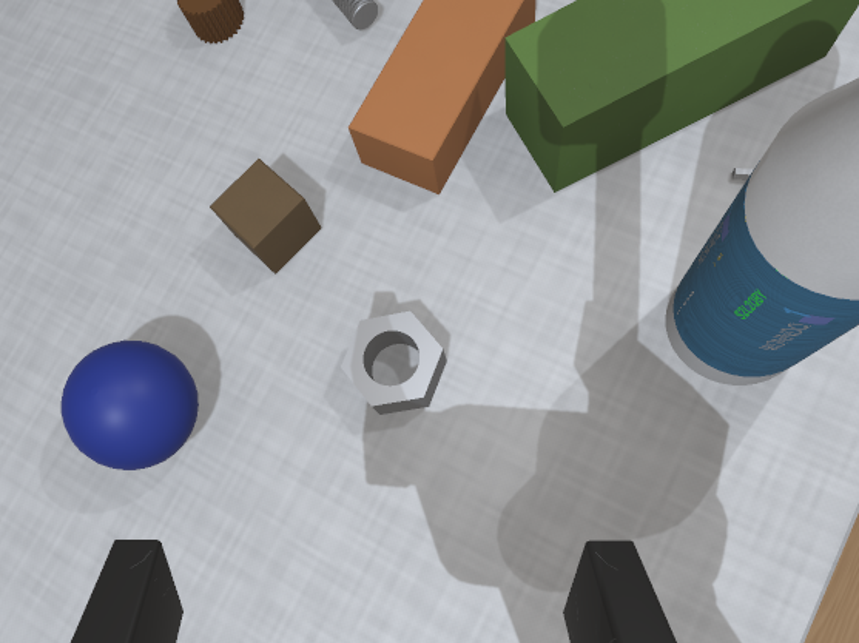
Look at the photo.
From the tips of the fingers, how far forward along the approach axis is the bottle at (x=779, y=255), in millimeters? 87 millimeters from the fingertips.
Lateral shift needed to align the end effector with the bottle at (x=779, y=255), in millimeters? Roughly 108 millimeters to the right.
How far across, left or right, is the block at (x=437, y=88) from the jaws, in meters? It's 0.029 meters to the right.
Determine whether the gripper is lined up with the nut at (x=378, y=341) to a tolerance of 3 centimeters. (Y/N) N
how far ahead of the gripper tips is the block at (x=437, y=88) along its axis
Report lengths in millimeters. 241 millimeters along the approach axis.
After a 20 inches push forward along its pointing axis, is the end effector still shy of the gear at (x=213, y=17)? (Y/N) N
